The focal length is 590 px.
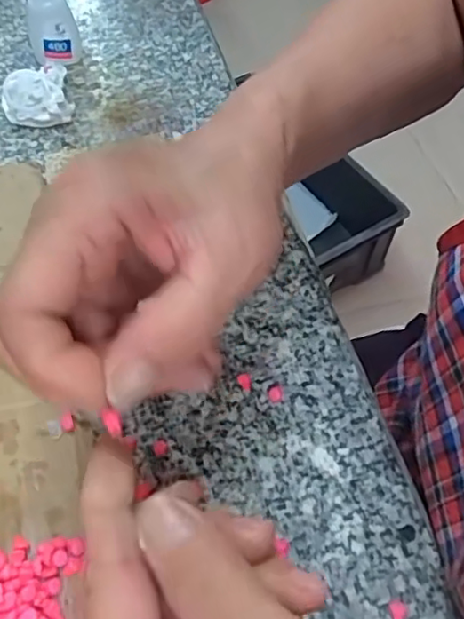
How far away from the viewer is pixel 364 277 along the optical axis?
1.20 meters

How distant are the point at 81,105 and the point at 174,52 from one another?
88 millimetres

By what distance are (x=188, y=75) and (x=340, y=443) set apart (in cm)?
28.3

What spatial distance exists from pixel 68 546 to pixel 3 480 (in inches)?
1.67

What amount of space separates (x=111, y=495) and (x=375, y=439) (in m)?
0.14

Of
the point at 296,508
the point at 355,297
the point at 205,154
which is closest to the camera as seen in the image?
the point at 205,154

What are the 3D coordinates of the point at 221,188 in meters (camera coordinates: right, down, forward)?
(-0.003, -0.039, 0.188)

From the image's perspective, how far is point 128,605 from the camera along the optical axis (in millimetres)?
162

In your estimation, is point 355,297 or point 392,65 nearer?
point 392,65

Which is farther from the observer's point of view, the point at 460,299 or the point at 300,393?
the point at 300,393

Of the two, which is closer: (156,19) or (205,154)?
(205,154)

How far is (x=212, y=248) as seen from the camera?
0.586ft

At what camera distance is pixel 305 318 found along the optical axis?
1.015ft

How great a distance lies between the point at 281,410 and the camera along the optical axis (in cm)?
28.2

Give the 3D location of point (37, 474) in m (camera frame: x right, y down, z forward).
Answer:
(-0.085, 0.072, 0.260)

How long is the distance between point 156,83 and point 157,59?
31 millimetres

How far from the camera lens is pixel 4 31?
44.3 centimetres

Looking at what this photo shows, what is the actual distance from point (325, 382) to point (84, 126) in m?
0.23

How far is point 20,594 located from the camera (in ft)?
0.76

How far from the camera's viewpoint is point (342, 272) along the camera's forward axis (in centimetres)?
111.2

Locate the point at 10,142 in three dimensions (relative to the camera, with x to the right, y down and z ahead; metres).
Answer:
(-0.146, -0.110, 0.376)

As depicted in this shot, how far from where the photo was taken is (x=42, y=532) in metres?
0.25

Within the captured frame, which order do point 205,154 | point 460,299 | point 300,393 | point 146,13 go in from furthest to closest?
point 146,13
point 300,393
point 460,299
point 205,154
